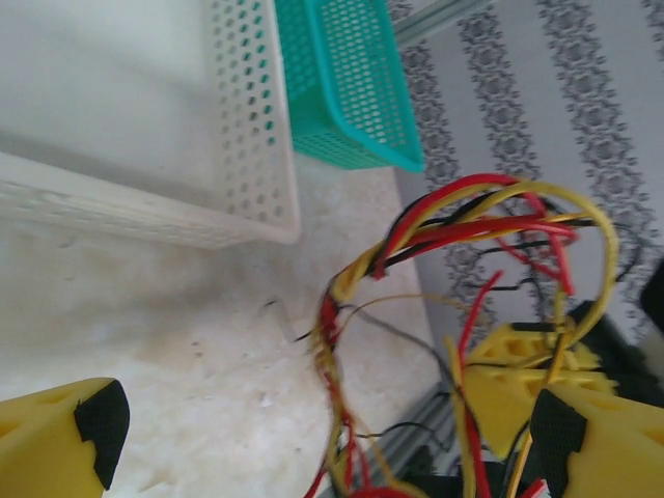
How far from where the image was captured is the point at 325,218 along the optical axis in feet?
1.681

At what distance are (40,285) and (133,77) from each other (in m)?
0.173

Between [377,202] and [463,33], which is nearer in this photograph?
[377,202]

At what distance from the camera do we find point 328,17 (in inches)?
24.37

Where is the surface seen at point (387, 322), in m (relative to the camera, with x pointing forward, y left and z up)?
(0.597, -0.091, -0.102)

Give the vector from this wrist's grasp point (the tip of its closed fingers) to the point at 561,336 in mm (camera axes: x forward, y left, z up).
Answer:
(94, -109, -5)

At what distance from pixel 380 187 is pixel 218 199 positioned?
0.407 meters

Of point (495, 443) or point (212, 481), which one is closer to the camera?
point (495, 443)

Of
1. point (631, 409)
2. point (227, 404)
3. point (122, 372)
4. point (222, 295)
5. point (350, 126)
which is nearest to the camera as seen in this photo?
point (631, 409)

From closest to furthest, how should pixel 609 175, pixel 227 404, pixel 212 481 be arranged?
pixel 212 481
pixel 227 404
pixel 609 175

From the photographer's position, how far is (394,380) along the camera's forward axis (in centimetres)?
57.0

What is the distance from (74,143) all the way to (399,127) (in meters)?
0.426

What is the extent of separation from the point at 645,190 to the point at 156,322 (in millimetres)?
735

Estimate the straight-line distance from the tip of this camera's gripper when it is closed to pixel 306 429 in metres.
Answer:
0.319

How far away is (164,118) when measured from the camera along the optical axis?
0.323 meters

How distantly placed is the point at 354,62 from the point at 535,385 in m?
0.547

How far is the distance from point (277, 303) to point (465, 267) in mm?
501

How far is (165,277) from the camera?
0.294m

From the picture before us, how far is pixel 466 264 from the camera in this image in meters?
0.782

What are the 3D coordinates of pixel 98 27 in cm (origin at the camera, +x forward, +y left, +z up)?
(29.1, 16.4, 16.2)

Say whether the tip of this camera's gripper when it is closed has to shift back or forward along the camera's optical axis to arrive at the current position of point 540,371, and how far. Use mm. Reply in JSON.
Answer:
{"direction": "forward", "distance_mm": 82}

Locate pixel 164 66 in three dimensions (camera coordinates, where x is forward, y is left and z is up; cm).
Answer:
(33.6, 13.3, 15.4)

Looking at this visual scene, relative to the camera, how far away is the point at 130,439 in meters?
0.244

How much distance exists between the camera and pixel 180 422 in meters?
0.275

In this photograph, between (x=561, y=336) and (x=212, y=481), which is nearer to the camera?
(x=561, y=336)

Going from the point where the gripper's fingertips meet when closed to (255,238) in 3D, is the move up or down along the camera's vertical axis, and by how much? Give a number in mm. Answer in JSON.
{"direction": "up", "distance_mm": 44}

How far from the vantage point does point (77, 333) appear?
233 millimetres
